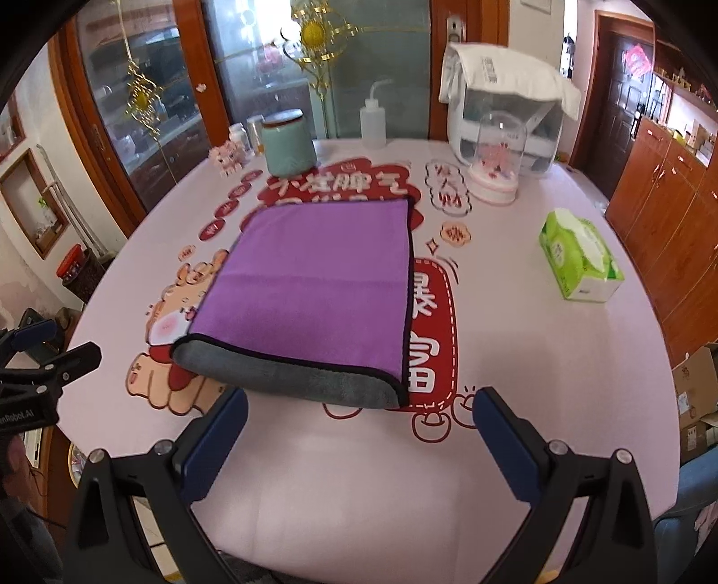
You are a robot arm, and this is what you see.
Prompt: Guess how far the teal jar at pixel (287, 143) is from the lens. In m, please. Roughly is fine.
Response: 0.48 m

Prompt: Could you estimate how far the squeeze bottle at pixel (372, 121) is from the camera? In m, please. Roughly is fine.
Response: 0.55 m

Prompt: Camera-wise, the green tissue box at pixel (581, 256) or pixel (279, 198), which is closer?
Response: The green tissue box at pixel (581, 256)

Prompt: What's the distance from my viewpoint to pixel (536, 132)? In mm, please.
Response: 414 mm

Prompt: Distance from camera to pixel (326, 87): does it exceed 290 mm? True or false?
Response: True

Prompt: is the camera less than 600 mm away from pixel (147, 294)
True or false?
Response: True

